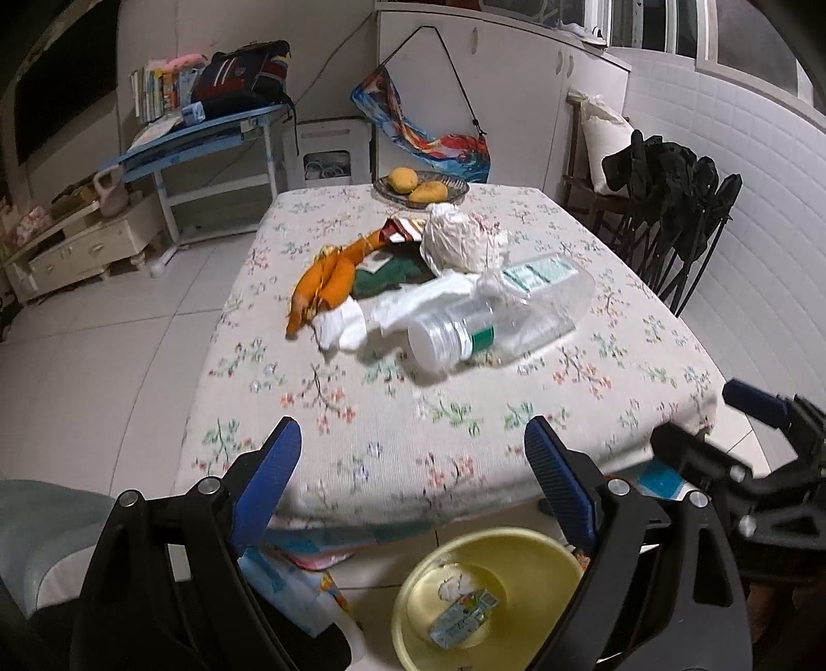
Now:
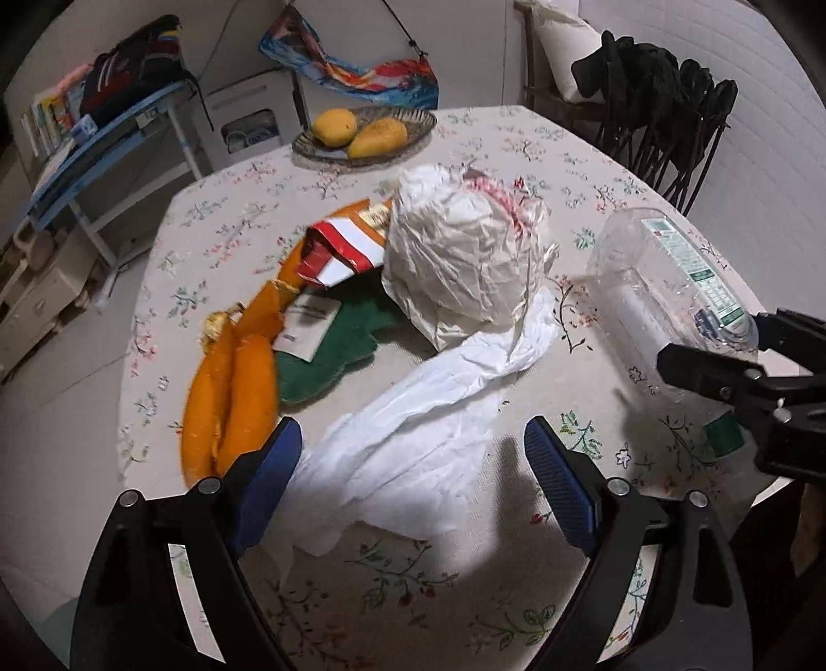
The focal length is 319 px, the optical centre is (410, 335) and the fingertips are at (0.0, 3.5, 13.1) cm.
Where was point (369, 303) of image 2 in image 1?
[409, 260]
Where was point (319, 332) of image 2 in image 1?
[381, 263]
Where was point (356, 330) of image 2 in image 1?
[399, 268]
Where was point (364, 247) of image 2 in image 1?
[413, 233]
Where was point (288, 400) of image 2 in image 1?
[357, 289]
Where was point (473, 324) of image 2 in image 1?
[460, 270]
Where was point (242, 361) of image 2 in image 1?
[341, 264]
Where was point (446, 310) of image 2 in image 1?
[447, 262]
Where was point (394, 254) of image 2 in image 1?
[426, 235]
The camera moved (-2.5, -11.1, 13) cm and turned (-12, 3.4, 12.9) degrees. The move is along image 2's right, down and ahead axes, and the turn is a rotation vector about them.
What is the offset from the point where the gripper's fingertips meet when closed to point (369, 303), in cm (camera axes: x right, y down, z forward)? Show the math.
In image 1: (409, 260)
Lens distortion: small
Corrected for the turn = (409, 260) rotated by (12, -3.4, -12.9) degrees = (363, 189)
Disparity in y = 189 - 303 = -114 px
Pixels from centre = 189 - 335 = -146 px
Depth = (focal length × move down - pixels from centre × move ahead) / disparity = (319 × (-11.1) - (-146) × 13) / (-114) = (-3540.9 - (-1898)) / (-114) = -1642.9 / (-114) = 14.4 cm
Right of the camera = (x - centre x) × depth / focal length = (369 - 410) × 14.4 / 319 = -1.9 cm
Down from the camera = (y - centre y) × depth / focal length = (303 - 335) × 14.4 / 319 = -1.4 cm
From the fingertips = (right, down, depth) - fingertips = (-1.9, -1.4, 14.4) - (0.0, 3.5, 13.1) = (-1.9, -4.9, 1.3) cm
Is that point where the fingertips would close? no
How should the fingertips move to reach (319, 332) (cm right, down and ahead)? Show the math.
In image 1: (381, 263)
Lens distortion: small
Corrected for the turn = (381, 263) rotated by (12, -3.4, -12.9) degrees = (335, 199)
Disparity in y = 199 - 332 = -133 px
Pixels from centre = 199 - 335 = -136 px
Depth = (focal length × move down - pixels from centre × move ahead) / disparity = (319 × (-11.1) - (-136) × 13) / (-133) = (-3540.9 - (-1768)) / (-133) = -1772.9 / (-133) = 13.3 cm
Right of the camera = (x - centre x) × depth / focal length = (319 - 410) × 13.3 / 319 = -3.8 cm
Down from the camera = (y - centre y) × depth / focal length = (332 - 335) × 13.3 / 319 = -0.1 cm
From the fingertips = (right, down, depth) - fingertips = (-3.8, -0.1, 13.3) - (0.0, 3.5, 13.1) = (-3.8, -3.6, 0.2) cm
Is that point where the fingertips would close? no
